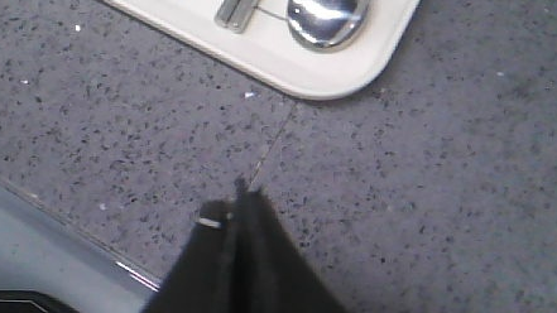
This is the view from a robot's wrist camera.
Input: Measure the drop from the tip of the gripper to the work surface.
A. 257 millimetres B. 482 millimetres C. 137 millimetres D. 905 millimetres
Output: C. 137 millimetres
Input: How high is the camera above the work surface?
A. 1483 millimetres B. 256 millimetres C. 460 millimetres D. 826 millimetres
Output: B. 256 millimetres
